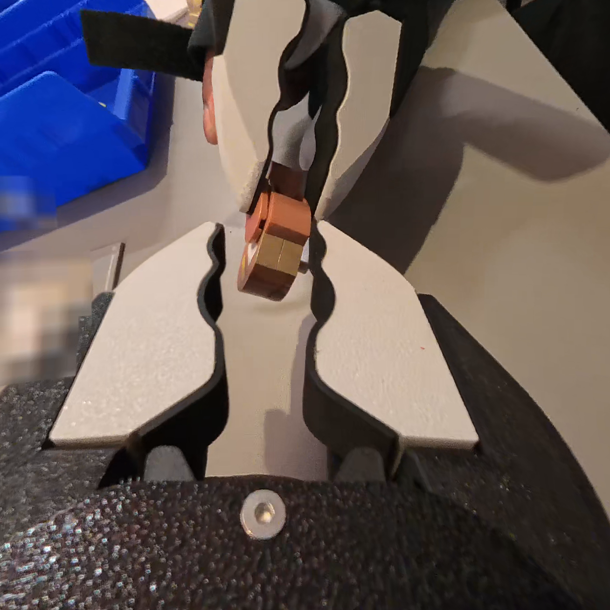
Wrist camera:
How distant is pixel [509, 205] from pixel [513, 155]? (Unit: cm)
The 3D distance between pixel [513, 155] and pixel [509, 205] comes to 3.3 cm.
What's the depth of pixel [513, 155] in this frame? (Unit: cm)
Along the camera's viewing axis, pixel [513, 155] is 20.3 cm out.
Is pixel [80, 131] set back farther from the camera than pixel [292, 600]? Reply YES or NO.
YES
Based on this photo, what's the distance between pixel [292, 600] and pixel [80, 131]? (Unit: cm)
The 3D distance between pixel [292, 600] and pixel [80, 131] comes to 31.1 cm.
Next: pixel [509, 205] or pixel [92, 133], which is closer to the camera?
Looking at pixel [509, 205] and pixel [92, 133], the camera sits closer to pixel [509, 205].
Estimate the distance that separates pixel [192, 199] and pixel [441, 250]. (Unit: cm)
The straight-line distance between pixel [192, 199] and pixel [441, 250] is 17.8 cm.
